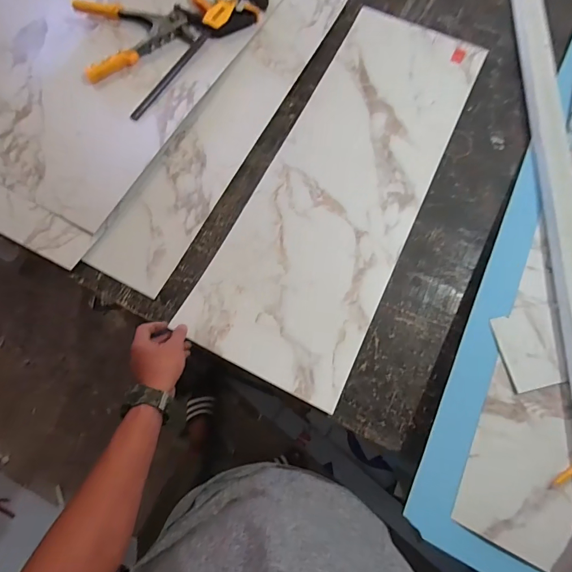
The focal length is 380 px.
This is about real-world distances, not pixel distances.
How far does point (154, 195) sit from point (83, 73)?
1.176 feet

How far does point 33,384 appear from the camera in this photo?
4.720 ft

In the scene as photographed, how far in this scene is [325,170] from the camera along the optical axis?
0.760 meters

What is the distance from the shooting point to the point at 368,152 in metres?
0.780

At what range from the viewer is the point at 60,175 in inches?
28.66

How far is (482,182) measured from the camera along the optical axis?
2.523ft

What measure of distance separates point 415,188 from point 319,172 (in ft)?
0.626

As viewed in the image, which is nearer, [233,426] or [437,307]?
[437,307]

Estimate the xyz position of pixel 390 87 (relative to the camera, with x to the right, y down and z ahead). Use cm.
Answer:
(22.8, -43.7, 83.2)

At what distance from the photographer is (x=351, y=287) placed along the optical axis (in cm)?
68.3

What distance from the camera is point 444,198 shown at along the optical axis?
29.42 inches

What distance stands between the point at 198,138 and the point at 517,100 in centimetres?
69.1

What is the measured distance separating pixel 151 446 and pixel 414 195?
0.620 metres

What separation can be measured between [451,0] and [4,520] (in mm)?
1963

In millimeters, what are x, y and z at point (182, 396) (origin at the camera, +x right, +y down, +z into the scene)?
(-381, 404, 1381)

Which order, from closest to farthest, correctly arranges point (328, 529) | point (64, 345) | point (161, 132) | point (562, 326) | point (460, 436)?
point (328, 529), point (460, 436), point (562, 326), point (161, 132), point (64, 345)

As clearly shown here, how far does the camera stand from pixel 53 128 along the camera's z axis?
0.758 meters

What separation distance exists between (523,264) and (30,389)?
1652 millimetres

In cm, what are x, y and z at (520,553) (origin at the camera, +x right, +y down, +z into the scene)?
(32.8, 37.4, 55.1)

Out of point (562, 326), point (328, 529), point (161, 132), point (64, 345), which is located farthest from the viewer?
point (64, 345)

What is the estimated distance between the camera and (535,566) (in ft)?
1.794

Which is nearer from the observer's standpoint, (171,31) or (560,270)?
(560,270)

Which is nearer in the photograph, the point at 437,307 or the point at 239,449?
the point at 437,307
